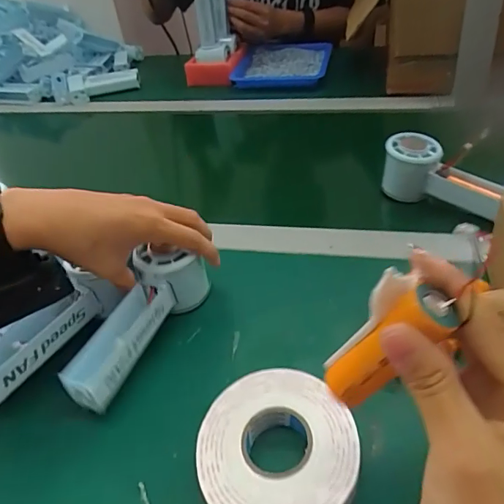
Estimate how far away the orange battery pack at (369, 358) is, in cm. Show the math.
Endpoints: (328, 388), (450, 300)
Real size ≈ 6.5 cm
Size in the image = √((450 - 328)² + (388 - 300)²) = 150 px
Focal length ≈ 440 px
Distance = focal length · real size / size in the image = 440 · 6.5 / 150 = 19.1 cm
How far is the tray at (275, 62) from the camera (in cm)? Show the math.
Endpoints: (234, 68), (328, 65)
Real size ≈ 18.8 cm
Size in the image = √((328 - 234)² + (68 - 65)²) = 94 px
Distance = focal length · real size / size in the image = 440 · 18.8 / 94 = 88.0 cm
